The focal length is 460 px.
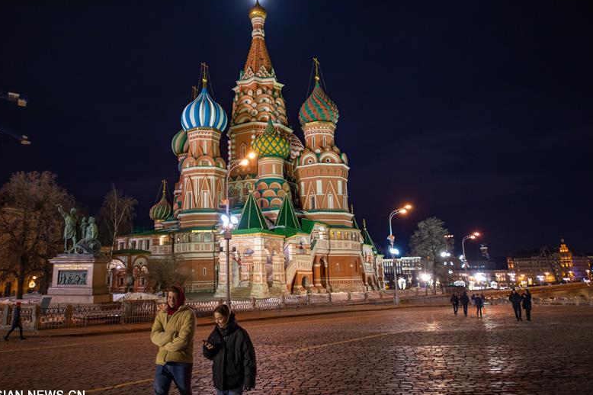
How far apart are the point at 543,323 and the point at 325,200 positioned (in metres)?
35.8

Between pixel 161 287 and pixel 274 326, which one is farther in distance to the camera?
pixel 161 287

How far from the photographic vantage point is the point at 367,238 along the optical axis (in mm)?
62679

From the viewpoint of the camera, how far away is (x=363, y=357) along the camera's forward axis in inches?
460

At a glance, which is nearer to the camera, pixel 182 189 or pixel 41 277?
pixel 41 277

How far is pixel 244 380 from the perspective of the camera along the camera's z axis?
5102 millimetres

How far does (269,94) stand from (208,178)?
18641 millimetres

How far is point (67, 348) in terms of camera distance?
46.8 ft

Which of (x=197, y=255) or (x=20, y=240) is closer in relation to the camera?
(x=20, y=240)

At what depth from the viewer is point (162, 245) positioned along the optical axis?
52506 millimetres

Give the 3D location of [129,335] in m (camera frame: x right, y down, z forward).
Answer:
(-6.58, 5.46, 17.89)

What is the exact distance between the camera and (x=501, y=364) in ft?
33.5

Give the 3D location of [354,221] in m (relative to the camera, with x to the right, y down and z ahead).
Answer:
(7.47, 3.11, 59.47)

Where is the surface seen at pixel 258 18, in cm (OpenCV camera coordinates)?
(-603, -2797, 7073)

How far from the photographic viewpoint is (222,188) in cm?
5609

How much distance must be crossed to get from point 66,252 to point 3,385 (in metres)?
17.9

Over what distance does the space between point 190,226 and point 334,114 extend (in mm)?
23432

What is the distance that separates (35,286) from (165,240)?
16413mm

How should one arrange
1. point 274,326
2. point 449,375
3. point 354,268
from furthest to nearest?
point 354,268
point 274,326
point 449,375

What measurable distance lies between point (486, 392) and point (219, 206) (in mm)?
48988

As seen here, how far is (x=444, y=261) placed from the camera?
2722 inches

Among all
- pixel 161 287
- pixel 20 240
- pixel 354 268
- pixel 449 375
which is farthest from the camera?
pixel 354 268

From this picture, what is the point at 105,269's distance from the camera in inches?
991
